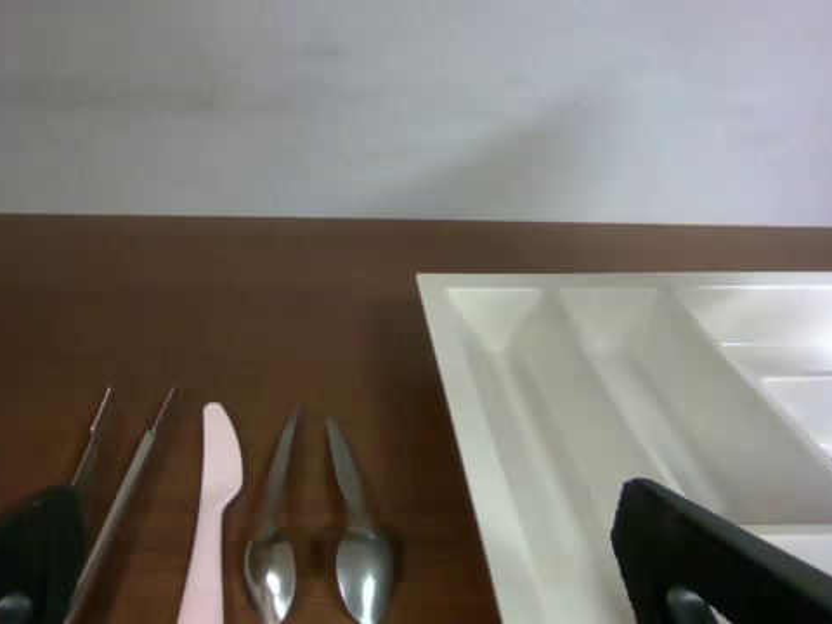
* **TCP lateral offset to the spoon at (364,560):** right 0.6 centimeters
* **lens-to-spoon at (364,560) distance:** 25.5 centimeters
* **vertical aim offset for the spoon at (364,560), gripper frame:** down 14.1 centimeters
